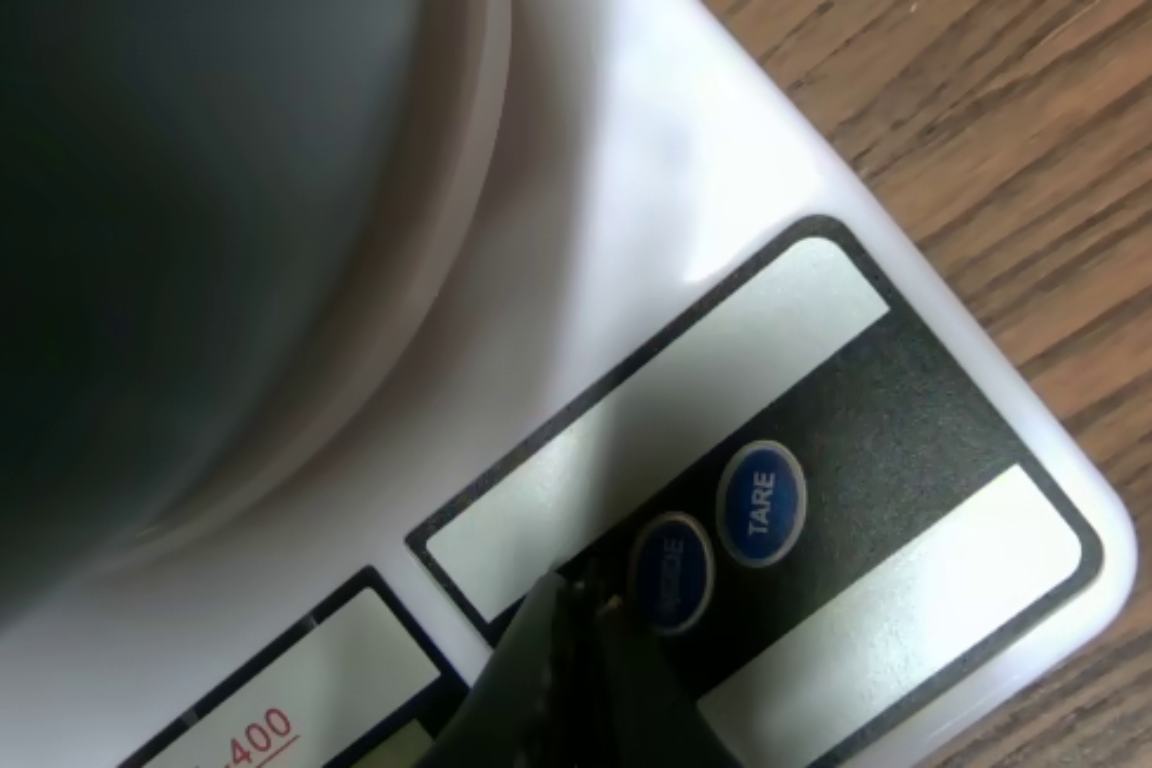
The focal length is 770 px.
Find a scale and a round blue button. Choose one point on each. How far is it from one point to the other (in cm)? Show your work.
Scale: pixel (696, 312), depth ≈ 9.6 cm
Round blue button: pixel (764, 493), depth ≈ 9.5 cm
Difference across the image ≈ 2.4 cm
Depth difference = 9.6 − 9.5 = 0.1 cm
Straight-line distance = √(difference across the image² + depth difference²) = √(2.4² + 0.1²) = 2.4 cm
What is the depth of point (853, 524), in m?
0.09
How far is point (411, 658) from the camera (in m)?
0.10
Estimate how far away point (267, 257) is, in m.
0.09
